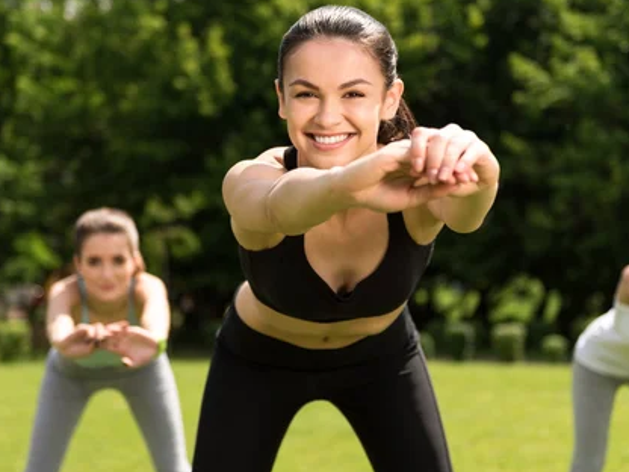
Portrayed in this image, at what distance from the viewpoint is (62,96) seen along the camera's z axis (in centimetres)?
3721

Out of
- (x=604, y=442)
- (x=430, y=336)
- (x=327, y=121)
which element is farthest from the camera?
(x=430, y=336)

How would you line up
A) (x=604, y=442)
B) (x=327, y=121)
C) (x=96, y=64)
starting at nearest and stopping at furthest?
(x=327, y=121)
(x=604, y=442)
(x=96, y=64)

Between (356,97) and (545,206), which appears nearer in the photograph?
(356,97)

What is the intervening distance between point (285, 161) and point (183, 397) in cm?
1598

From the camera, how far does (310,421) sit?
54.6ft

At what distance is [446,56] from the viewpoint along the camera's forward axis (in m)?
33.3

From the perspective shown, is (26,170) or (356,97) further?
(26,170)

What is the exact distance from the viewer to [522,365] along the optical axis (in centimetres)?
2632

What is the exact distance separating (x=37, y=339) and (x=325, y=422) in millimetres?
17789

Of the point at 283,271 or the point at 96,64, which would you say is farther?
the point at 96,64

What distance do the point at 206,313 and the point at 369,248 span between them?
34.1 m

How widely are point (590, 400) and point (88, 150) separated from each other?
3167 centimetres

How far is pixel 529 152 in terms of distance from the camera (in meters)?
30.5

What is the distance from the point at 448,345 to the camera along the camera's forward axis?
2826 cm

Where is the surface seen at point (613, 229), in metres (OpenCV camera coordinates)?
(7.16, -0.16, 28.95)

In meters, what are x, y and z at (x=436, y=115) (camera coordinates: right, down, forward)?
(3.42, -3.38, 34.06)

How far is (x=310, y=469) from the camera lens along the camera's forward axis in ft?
40.8

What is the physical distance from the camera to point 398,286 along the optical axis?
13.8ft

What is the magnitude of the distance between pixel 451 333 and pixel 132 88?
41.3ft

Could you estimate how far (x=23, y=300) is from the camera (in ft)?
183

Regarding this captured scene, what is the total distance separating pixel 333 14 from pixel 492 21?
3041cm

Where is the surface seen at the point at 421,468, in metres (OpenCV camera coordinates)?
(0.39, 0.86, 4.46)
